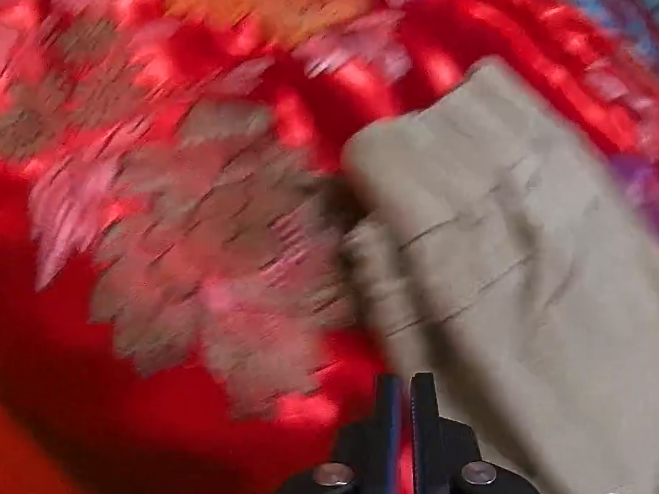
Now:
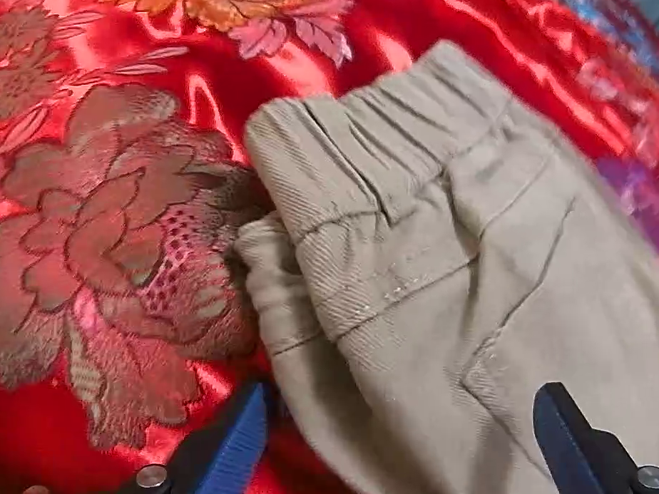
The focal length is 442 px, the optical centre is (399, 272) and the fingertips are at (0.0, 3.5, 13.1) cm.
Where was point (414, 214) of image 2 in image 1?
[483, 221]
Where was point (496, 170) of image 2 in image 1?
[534, 179]
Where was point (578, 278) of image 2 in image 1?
[600, 268]
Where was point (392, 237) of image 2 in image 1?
[470, 240]
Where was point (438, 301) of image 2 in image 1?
[505, 290]
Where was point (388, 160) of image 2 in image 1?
[459, 175]
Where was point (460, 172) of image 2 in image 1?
[511, 184]
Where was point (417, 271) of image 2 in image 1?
[490, 267]
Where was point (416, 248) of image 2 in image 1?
[487, 249]
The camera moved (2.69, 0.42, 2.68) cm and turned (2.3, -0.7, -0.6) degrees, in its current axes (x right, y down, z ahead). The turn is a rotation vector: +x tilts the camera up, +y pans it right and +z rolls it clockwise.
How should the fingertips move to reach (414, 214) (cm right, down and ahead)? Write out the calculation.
Same point in image 1: (483, 221)
Lens distortion: small
With the camera's turn undone = (483, 221) rotated by (-2.3, 0.7, 0.6) degrees = (489, 240)
Shift in x = 489 - 414 = 75 px
Pixels from centre = 489 - 399 = 90 px
Depth = (focal length × move right - pixels from centre × move ahead) / shift = (442 × 2.69 - 90 × 2.68) / 75 = (1188.98 - 241.2) / 75 = 947.78 / 75 = 12.6 cm
Right of the camera = (x - centre x) × depth / focal length = (414 - 399) × 12.6 / 442 = 0.4 cm
Down from the camera = (y - centre y) × depth / focal length = (214 - 272) × 12.6 / 442 = -1.7 cm
From the fingertips = (right, down, depth) - fingertips = (0.4, -1.7, 12.6) - (0.0, 3.5, 13.1) = (0.4, -5.2, -0.5) cm
If I closed now, would that point be between the fingertips? no
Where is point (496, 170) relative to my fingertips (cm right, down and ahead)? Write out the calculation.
Same point in image 1: (534, 179)
Lens distortion: too large to triangulate
Depth ≈ 16.1 cm
Right of the camera ≈ 3.6 cm
Down from the camera ≈ -3.9 cm
From the fingertips = (right, down, depth) - fingertips = (3.6, -3.9, 16.1) - (0.0, 3.5, 13.1) = (3.6, -7.4, 3.0) cm
If I closed now, would that point be between the fingertips? no
